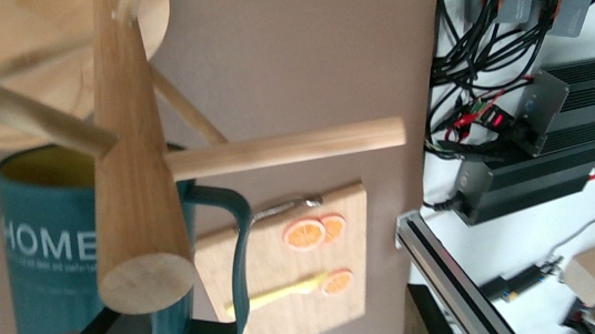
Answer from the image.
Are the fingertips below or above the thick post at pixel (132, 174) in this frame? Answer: below
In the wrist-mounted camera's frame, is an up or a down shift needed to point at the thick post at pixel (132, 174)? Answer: up
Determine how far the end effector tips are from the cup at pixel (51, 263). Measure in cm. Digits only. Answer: 8.5
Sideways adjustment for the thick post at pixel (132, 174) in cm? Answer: left 4.1
